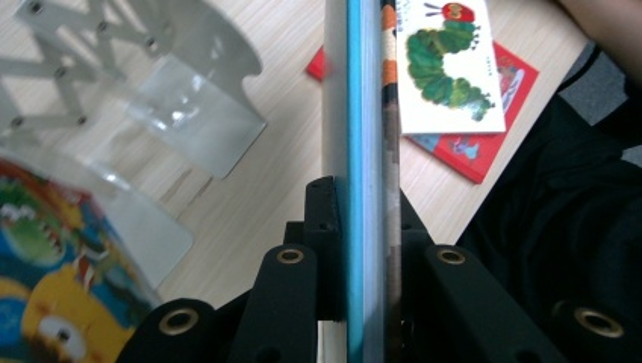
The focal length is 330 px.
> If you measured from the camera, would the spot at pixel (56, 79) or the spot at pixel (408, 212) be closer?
the spot at pixel (408, 212)
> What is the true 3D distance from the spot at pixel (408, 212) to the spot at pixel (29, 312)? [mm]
239 mm
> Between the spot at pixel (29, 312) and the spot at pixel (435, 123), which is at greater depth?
the spot at pixel (435, 123)
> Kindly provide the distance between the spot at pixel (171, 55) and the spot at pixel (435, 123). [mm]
307 mm
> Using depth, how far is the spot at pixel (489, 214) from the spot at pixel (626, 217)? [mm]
146 mm
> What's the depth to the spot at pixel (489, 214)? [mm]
476 mm
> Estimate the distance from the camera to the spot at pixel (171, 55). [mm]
369 mm
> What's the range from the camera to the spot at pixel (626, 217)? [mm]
376 mm
